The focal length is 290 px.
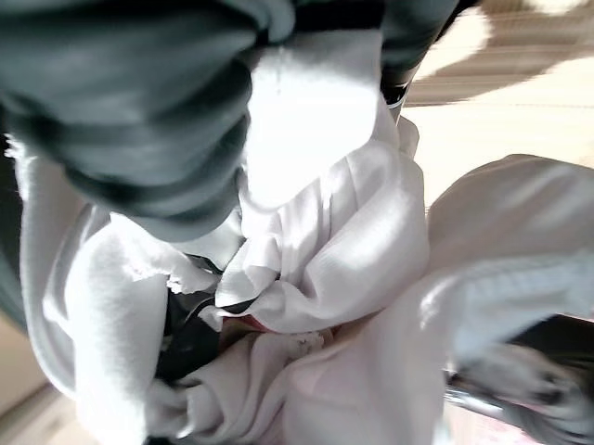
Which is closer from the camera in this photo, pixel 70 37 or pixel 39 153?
pixel 70 37

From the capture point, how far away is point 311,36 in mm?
73

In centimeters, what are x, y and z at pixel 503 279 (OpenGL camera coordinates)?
(9.8, -1.9, -13.0)

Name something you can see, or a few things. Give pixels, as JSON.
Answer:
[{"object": "bunched white cloth", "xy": [325, 241]}]

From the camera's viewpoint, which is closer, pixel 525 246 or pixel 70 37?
pixel 70 37

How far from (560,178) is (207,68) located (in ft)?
0.642

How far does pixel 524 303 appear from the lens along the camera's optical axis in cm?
13.5

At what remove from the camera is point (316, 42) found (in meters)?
0.073

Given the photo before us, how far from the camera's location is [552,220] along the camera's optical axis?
0.506ft

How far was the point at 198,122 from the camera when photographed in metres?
0.068

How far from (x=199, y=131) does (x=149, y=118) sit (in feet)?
0.038

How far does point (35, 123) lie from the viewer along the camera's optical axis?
6.2cm

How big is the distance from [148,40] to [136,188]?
1.50 inches

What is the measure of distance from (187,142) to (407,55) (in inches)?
5.10

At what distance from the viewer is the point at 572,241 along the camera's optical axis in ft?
0.509

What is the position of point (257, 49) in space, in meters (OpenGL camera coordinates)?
(-0.006, 0.046, -0.073)

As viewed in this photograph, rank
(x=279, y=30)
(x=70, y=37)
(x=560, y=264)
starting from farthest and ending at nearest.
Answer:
1. (x=560, y=264)
2. (x=279, y=30)
3. (x=70, y=37)

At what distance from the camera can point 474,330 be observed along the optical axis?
0.134 metres
